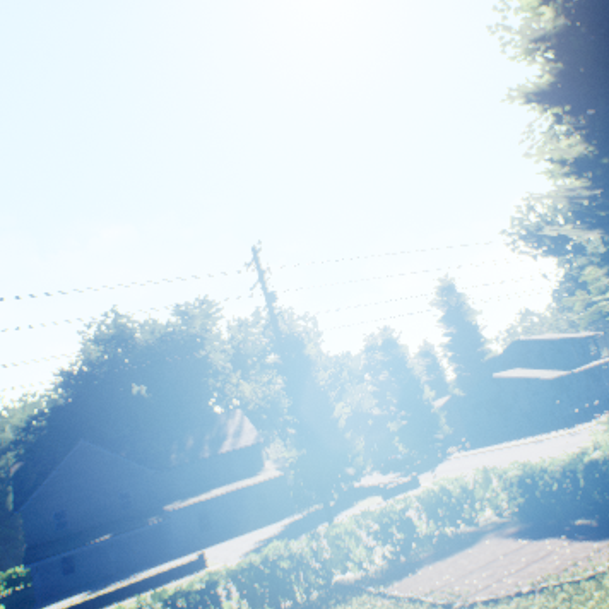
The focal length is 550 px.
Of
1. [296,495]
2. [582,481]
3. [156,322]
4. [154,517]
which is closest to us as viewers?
[582,481]

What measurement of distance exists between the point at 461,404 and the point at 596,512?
45.2 metres

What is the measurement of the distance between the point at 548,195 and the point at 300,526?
31.0 meters

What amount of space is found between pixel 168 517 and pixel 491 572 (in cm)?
3584

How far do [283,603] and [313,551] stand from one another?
2.05 meters

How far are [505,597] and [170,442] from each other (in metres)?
46.5

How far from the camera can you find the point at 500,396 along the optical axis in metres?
56.1

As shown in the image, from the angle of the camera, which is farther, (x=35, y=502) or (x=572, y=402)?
(x=572, y=402)

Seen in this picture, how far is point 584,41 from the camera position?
33.7ft

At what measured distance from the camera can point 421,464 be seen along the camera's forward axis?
56.0 m

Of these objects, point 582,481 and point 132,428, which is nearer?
point 582,481

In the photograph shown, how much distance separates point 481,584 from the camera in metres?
12.6

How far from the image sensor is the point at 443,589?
13.1m

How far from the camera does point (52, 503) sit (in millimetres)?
46201

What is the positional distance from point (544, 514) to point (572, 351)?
52.1 meters

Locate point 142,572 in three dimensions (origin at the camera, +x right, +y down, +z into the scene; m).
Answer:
(-11.22, 18.88, 39.45)

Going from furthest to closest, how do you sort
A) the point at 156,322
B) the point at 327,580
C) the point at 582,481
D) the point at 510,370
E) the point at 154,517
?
the point at 156,322, the point at 510,370, the point at 154,517, the point at 327,580, the point at 582,481

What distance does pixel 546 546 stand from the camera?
1378cm

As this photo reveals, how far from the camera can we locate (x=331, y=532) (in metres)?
16.8

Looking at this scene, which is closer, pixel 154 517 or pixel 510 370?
pixel 154 517

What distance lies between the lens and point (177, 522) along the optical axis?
145ft

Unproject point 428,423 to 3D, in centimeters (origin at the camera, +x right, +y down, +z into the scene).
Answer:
(1406, 1329, 6025)

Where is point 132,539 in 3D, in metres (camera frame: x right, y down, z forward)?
(-14.28, 19.84, 47.25)
